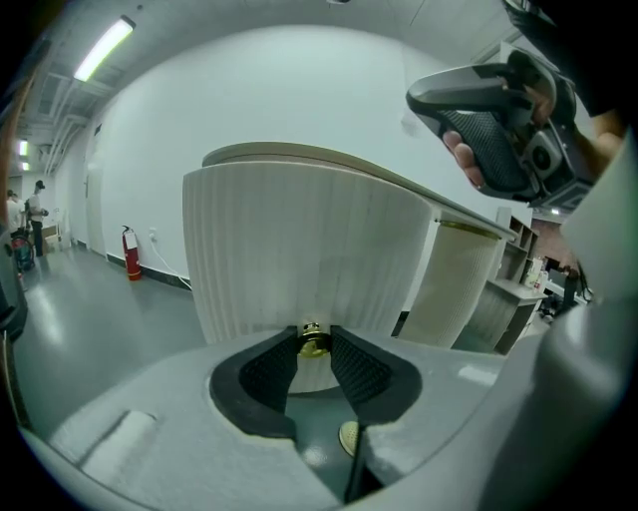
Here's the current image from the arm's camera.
(1) Give me the range from the camera to pixel [317, 149]. (Unit: cm) Roughly is fine.
Solution: 18
(2) Next, the distance between pixel [287, 130] and pixel [317, 149]. (Unit: cm) Roughly is fine.
Solution: 76
(3) Give me the difference in range between pixel [347, 146] and pixel [424, 277], the first being farther. (Unit: cm) Roughly is fine.
Solution: 12
(4) How far does pixel [401, 149] lie from the point of view of this shot, in cm? Roughly is fine.
Solution: 69
(5) How far is pixel [434, 182] to pixel [424, 277], in cm? Roughly is fine.
Solution: 62
(6) is the camera less than 200 cm away from pixel [391, 170]
Reply YES or NO.
Solution: YES
(7) What's the camera depth reading for pixel [287, 130], in cm? Roughly is fine.
Solution: 68
